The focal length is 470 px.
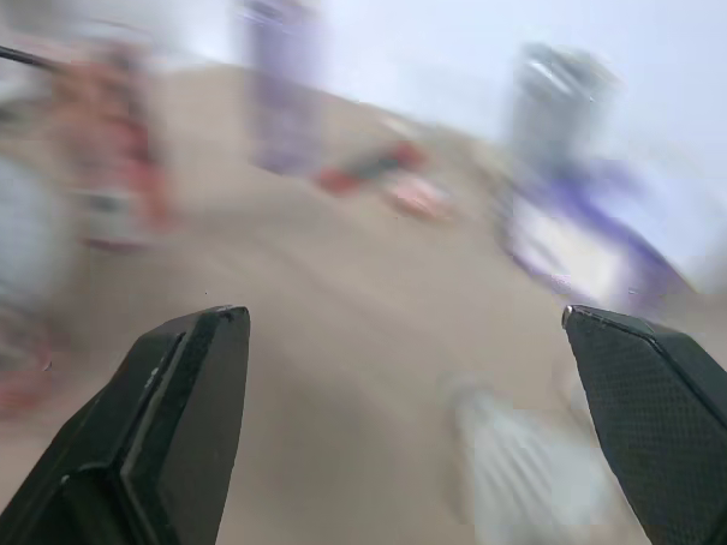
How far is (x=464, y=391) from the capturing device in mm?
256

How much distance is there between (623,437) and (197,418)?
7.1 centimetres

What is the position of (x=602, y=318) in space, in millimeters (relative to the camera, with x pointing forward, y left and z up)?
(89, -45, -9)

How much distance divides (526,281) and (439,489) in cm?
19.0

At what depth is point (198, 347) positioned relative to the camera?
0.072 metres

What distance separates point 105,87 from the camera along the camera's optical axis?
0.296 metres

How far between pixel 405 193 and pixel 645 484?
38.0 cm

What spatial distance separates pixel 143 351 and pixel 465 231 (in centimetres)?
35.9

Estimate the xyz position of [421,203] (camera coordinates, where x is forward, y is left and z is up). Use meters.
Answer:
(0.432, -0.053, 0.063)

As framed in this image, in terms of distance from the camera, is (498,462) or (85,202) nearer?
(498,462)

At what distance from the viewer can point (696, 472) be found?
6.4 centimetres

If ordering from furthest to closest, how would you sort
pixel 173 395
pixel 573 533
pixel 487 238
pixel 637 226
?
pixel 487 238, pixel 637 226, pixel 573 533, pixel 173 395

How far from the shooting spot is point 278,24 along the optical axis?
408mm

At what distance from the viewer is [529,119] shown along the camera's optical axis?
36.4cm

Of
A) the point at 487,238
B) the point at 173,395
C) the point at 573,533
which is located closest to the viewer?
the point at 173,395

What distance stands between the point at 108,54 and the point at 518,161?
0.995 ft

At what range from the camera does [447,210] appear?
0.430 metres

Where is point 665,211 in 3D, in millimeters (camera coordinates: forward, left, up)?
(310, -200, 40)

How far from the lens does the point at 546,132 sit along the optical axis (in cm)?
37.7

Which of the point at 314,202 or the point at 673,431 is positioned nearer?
the point at 673,431

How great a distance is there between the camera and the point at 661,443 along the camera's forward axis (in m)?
0.071

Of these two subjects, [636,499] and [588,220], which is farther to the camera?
[588,220]

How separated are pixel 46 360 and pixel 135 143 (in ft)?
0.516
